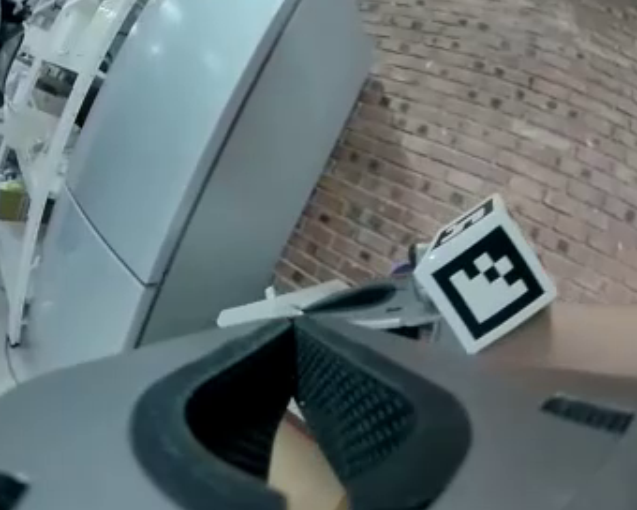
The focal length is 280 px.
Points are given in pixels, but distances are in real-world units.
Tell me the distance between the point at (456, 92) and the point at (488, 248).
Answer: approximately 0.906 m
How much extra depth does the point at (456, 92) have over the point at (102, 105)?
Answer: approximately 0.266 m
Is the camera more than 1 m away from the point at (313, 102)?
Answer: no
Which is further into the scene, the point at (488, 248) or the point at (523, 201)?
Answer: the point at (523, 201)
